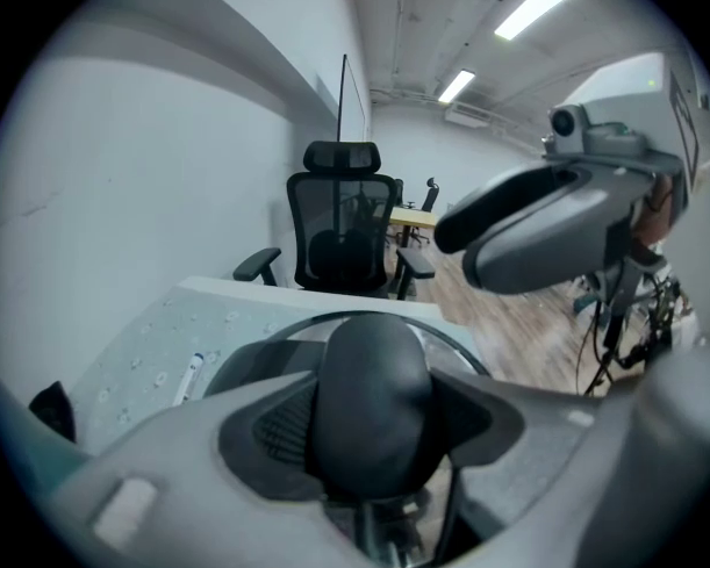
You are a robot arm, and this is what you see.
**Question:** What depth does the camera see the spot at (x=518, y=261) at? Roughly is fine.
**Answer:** I'd estimate 5 centimetres.

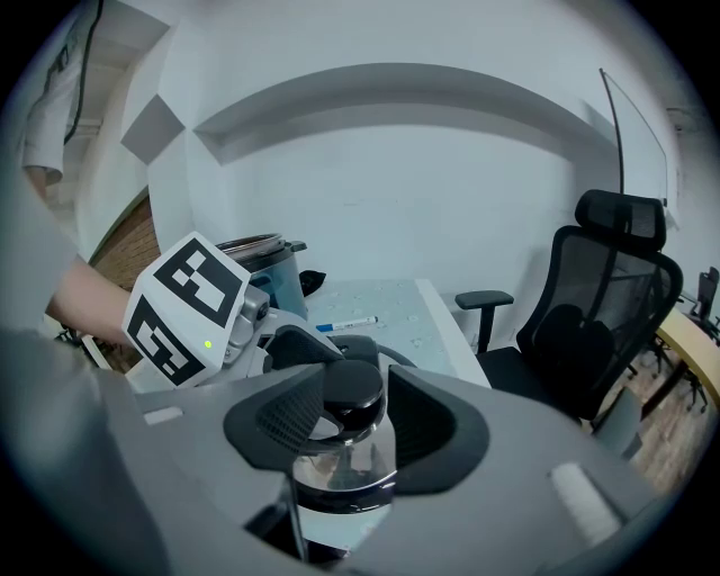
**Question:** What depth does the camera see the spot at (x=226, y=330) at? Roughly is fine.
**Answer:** I'd estimate 8 centimetres.

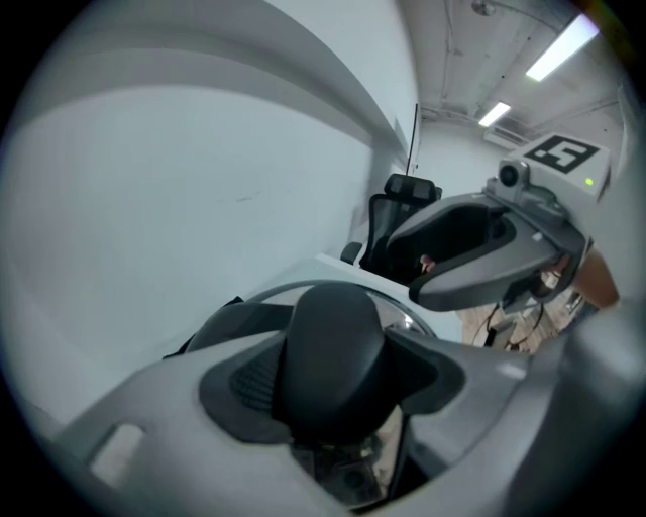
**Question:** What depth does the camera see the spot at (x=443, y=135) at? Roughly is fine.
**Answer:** I'd estimate 258 centimetres.

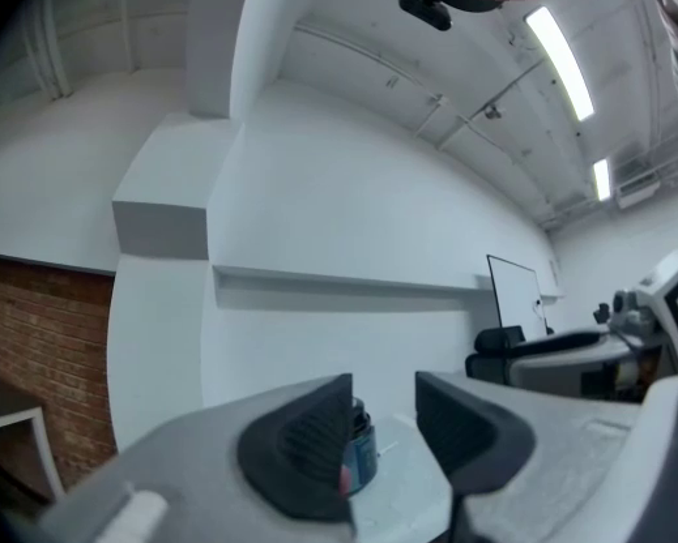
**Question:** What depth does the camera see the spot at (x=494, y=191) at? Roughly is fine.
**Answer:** I'd estimate 193 centimetres.

